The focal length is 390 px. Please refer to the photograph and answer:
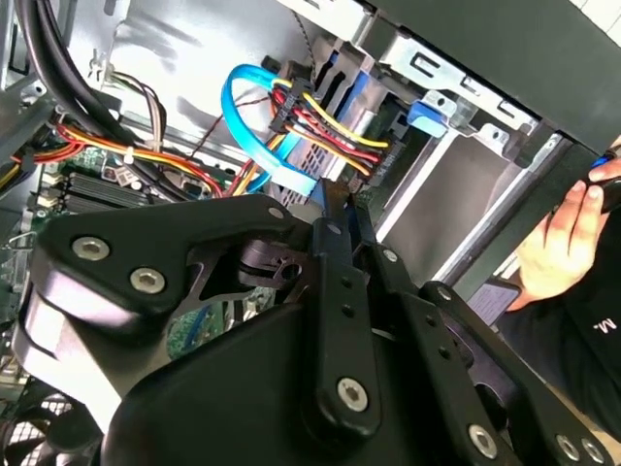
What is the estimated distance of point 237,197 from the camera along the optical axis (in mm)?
110

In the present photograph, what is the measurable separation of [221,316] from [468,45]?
28.4 centimetres

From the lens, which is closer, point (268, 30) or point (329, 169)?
point (329, 169)

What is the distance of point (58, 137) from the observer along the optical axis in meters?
0.262

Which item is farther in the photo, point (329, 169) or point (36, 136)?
point (36, 136)

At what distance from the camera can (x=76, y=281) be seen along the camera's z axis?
0.064 meters

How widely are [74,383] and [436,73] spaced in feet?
0.482

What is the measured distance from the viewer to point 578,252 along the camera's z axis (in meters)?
0.393

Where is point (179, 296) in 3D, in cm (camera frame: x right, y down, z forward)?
(-2.4, 1.2, 7.1)

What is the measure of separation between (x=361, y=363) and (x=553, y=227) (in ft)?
1.341

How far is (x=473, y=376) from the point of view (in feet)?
0.342

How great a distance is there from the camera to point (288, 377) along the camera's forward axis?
0.070 meters

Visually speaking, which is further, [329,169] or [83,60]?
[83,60]

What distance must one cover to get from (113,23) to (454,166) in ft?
0.716

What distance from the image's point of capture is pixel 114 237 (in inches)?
2.96

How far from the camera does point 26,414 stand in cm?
32.2

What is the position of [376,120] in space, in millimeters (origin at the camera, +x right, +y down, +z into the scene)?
(31, -50, 175)

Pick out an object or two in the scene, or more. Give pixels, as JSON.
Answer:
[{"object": "blue cable", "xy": [234, 118]}]
